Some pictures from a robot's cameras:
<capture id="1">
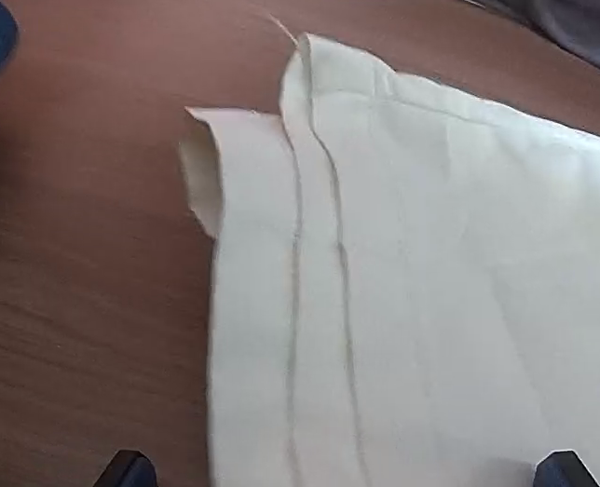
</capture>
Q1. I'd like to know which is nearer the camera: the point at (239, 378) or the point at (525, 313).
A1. That would be the point at (239, 378).

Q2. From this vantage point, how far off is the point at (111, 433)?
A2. Close to 139 mm.

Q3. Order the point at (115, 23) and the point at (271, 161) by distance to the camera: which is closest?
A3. The point at (271, 161) is closer to the camera.

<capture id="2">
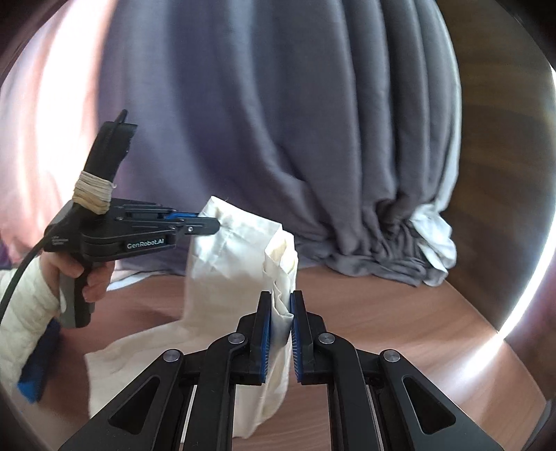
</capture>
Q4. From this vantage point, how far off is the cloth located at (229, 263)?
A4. I'd estimate 215 mm.

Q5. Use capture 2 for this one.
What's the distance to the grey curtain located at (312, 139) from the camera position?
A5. 327 mm or so.

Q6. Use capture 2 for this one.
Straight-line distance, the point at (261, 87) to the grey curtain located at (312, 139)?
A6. About 126 mm apart.

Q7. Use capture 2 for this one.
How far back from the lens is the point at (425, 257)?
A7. 400 mm or so.

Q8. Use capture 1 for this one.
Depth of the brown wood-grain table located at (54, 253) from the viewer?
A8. Somewhere near 167 mm.

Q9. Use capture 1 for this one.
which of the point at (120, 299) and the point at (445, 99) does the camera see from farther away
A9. The farther one is the point at (445, 99).

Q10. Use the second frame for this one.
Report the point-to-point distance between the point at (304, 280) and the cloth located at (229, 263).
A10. Just about 251 mm.

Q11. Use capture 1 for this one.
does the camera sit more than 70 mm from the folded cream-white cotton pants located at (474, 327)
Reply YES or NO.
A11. YES

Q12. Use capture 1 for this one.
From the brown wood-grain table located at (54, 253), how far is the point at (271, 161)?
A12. The distance is about 74 mm.

